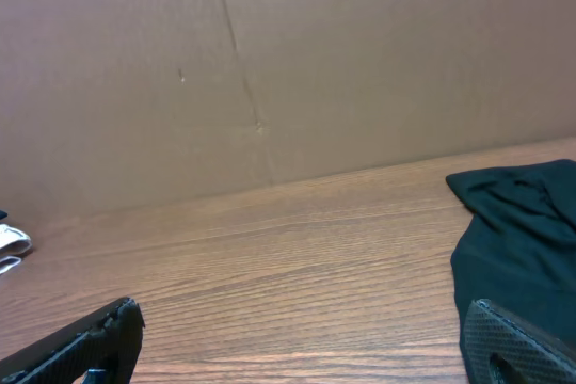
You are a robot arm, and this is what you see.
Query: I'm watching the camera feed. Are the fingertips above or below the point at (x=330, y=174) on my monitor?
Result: Below
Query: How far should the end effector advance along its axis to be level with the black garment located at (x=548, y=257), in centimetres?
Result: 20.6 cm
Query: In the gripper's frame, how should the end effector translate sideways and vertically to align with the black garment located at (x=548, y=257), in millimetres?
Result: Right: 237 mm; down: 126 mm
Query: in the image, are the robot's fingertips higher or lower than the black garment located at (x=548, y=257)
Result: Lower
